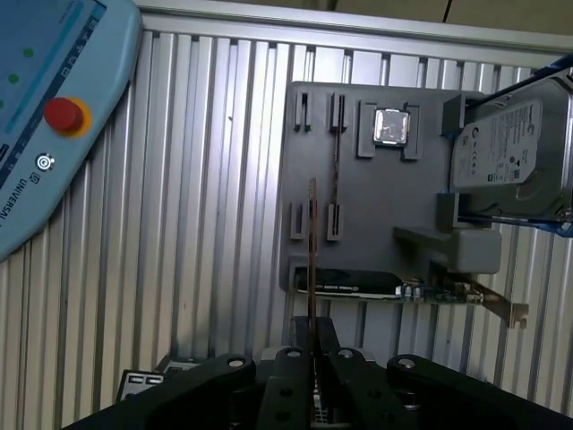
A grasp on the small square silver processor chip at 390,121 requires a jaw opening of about 3 cm.
